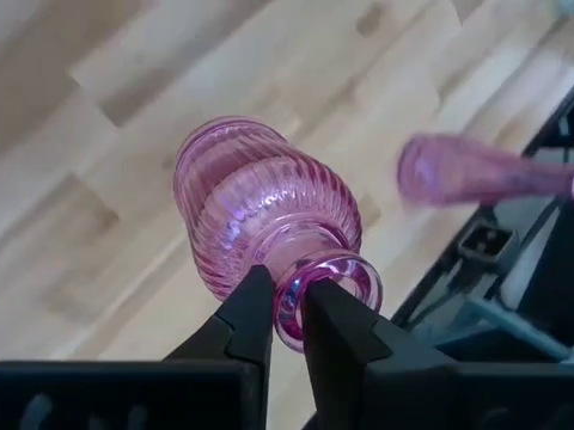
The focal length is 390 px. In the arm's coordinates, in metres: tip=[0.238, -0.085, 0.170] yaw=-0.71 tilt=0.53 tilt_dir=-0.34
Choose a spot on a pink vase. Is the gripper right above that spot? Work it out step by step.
Pink vase: pixel (267, 204)
Spot straight below the gripper: (143, 208)
Gap right in the picture ≈ 0.000 m
Gap up in the picture ≈ 0.021 m
Picture right, in the arm's axes = (cos(yaw), sin(yaw)) = (cos(-0.71), sin(-0.71)) = (0.758, -0.652)
Picture up, in the arm's axes = (-sin(yaw), cos(yaw)) = (0.652, 0.758)
Move = gap right × picture right + gap up × picture up = 0.000 × (0.758, -0.652) + 0.021 × (0.652, 0.758) = (0.014, 0.016) m
Target = tip + move = (0.238, -0.085) + (0.014, 0.016) = (0.252, -0.069) m
Length of the move = √(0.014² + 0.016²) = 0.021 m
Lined up (within 0.02 m)? 0.021 ≥ 0.02, so no
